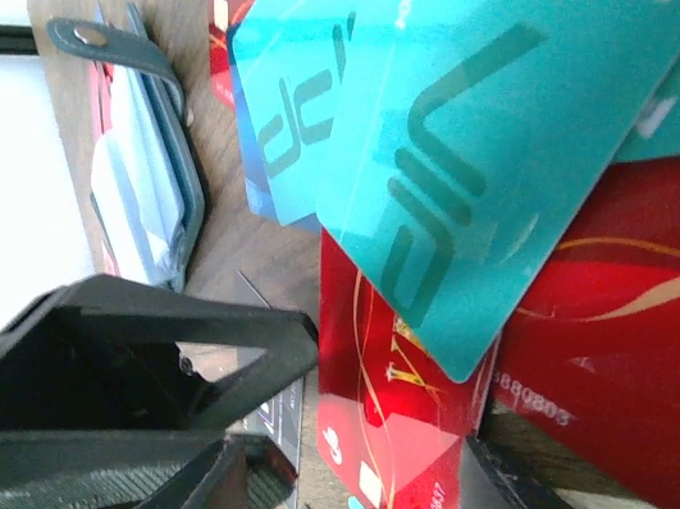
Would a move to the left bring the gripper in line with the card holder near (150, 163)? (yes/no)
yes
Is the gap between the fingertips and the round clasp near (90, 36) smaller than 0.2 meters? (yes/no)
yes
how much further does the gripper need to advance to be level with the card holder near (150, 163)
The card holder near (150, 163) is 6 inches ahead.
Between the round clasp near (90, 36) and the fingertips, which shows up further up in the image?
The round clasp near (90, 36) is further up in the image.
